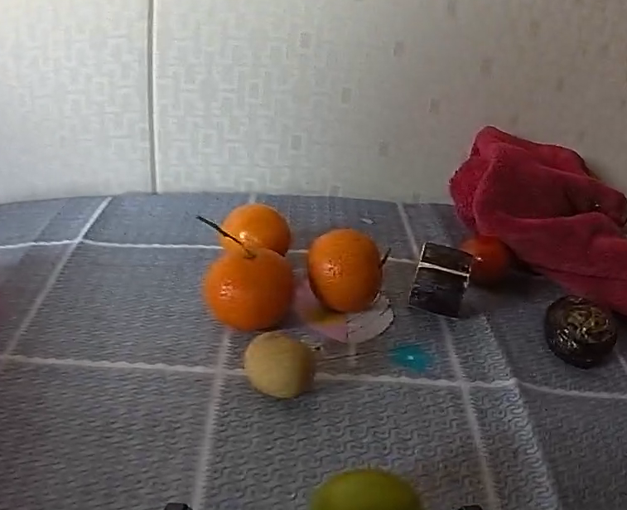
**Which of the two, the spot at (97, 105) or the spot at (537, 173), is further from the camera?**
The spot at (97, 105), it's more distant.

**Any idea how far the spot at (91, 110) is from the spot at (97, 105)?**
Just about 0.006 m.

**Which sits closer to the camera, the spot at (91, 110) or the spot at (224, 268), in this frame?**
Should be the spot at (224, 268).

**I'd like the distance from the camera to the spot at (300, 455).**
0.173 m.

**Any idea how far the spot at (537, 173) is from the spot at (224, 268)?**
Somewhere around 0.188 m.

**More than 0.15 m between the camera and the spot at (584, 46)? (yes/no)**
yes

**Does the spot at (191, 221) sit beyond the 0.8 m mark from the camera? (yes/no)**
no

